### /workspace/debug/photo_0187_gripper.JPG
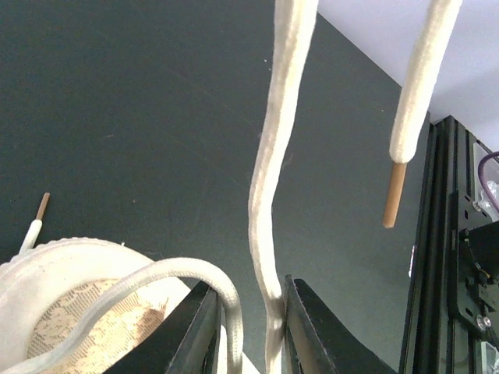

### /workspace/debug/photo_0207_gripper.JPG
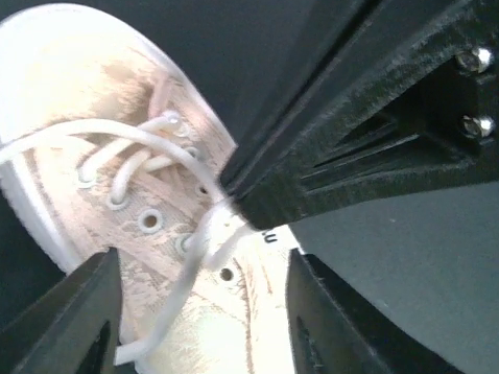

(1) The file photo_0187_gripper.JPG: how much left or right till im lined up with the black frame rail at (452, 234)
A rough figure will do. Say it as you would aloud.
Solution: right: ten inches
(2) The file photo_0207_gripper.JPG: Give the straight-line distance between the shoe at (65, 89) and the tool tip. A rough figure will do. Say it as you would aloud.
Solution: four inches
